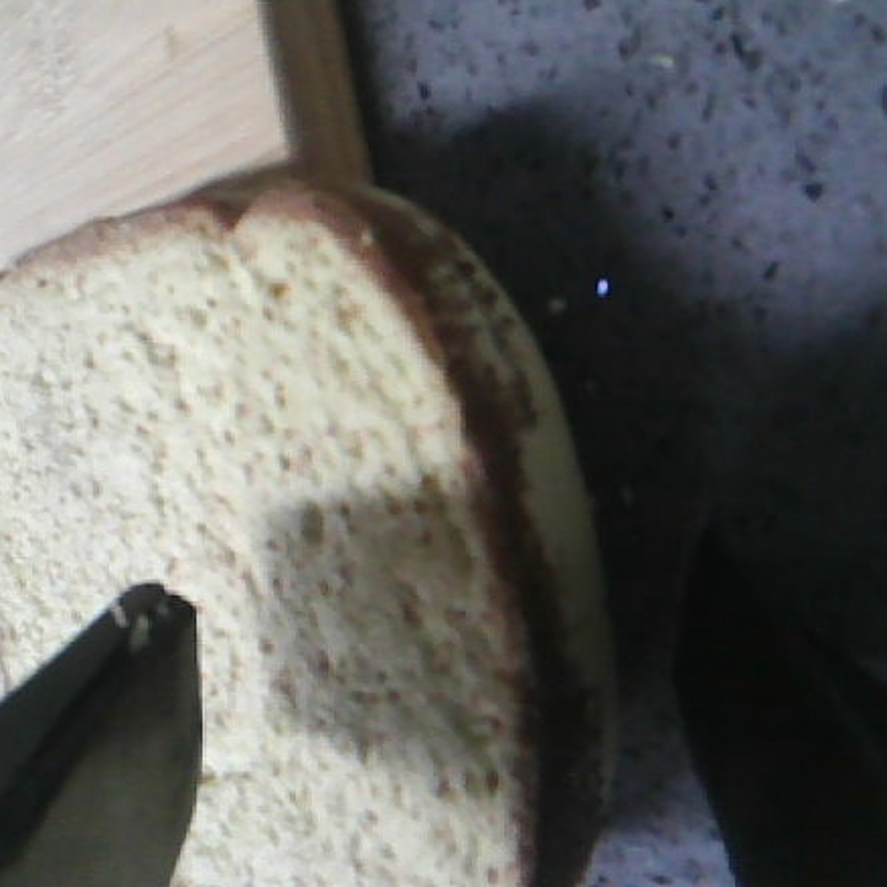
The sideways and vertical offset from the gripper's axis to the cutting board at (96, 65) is 5.9 cm to the left and 6.0 cm up.
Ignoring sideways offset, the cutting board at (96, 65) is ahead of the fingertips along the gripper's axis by 8.6 cm.
